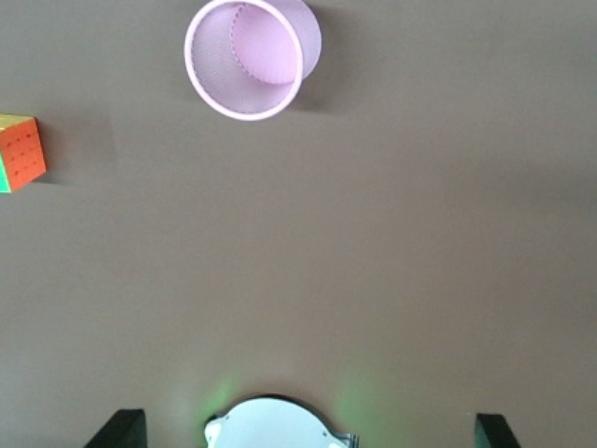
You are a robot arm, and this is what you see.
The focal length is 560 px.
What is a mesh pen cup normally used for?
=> Holding pens and pencils
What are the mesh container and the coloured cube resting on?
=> A plain grey-brown surface
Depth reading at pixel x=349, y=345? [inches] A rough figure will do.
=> 25 inches, roughly.
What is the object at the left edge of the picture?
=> A coloured puzzle cube
